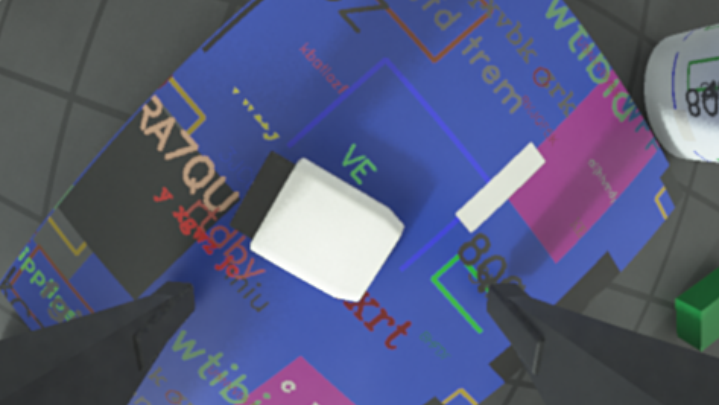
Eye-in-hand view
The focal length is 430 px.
left or right for the block at pixel (x=712, y=306)
Right
how far forward must the claw go to be level with the block at pixel (x=712, y=306)
(Unit: centimetres)
1.0 cm
Figure out the three-component gripper-frame offset to the plug at pixel (x=316, y=226). (Unit: centimetres)
Left by 0.6 cm / up by 2.5 cm / back by 0.6 cm
how far is the book at pixel (x=406, y=119) off the gripper centerline, left or right (centimetres)?
Right by 2.0 cm
